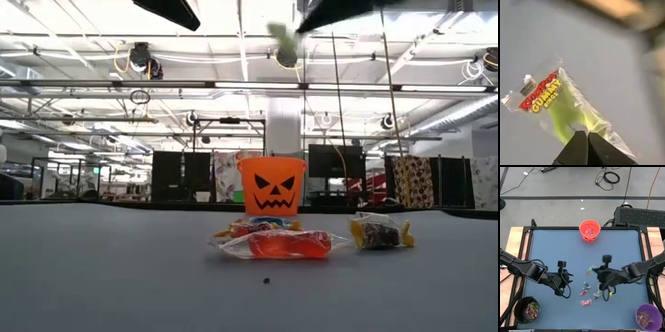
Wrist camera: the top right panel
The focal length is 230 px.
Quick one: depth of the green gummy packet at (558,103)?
12 cm, roughly.
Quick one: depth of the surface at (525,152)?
31 cm, roughly.
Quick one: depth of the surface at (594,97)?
46 cm, roughly.
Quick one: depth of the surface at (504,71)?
36 cm, roughly.
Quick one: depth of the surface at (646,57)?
67 cm, roughly.
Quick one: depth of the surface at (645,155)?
46 cm, roughly.
